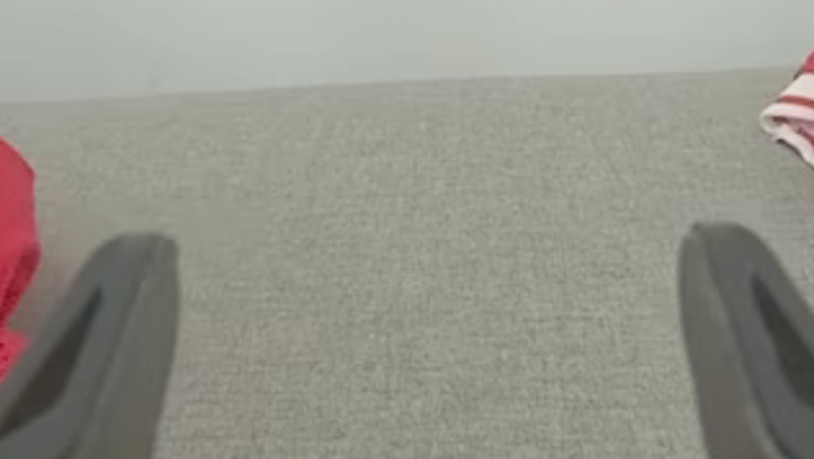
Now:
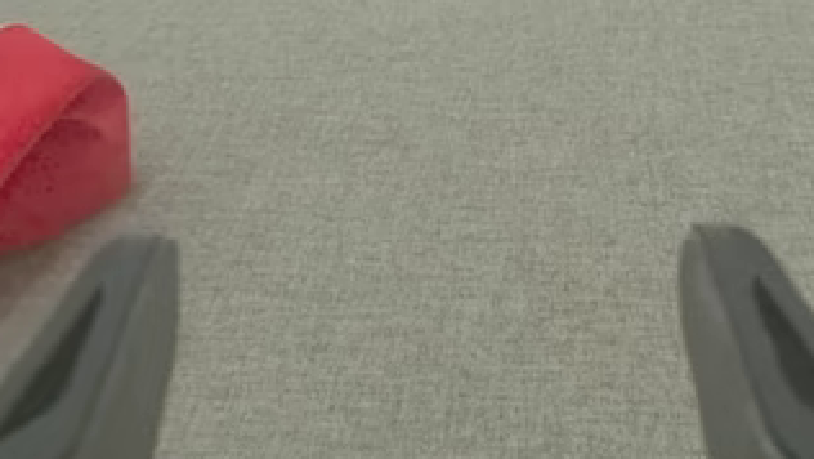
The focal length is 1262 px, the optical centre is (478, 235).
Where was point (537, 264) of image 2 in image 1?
out of view
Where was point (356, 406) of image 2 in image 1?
out of view
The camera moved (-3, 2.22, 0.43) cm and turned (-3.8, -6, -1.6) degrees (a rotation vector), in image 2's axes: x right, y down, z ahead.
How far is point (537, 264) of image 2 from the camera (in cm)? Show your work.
Match in image 1: out of view, so can't triangulate
Depth: about 26.0 cm
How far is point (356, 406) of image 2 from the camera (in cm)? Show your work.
Match in image 1: out of view, so can't triangulate
Depth: about 23.0 cm
